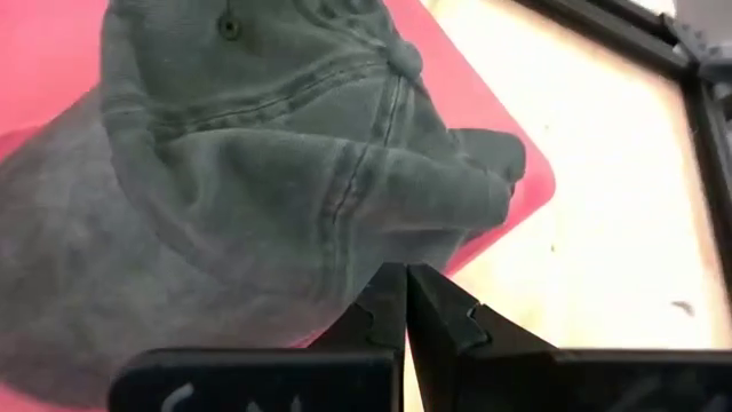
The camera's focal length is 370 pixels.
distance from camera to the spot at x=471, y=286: 22.7 cm
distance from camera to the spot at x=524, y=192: 27.1 cm
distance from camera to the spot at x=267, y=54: 14.0 cm
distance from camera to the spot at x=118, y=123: 12.2 cm
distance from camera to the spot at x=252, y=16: 14.0 cm
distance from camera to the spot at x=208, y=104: 13.3 cm
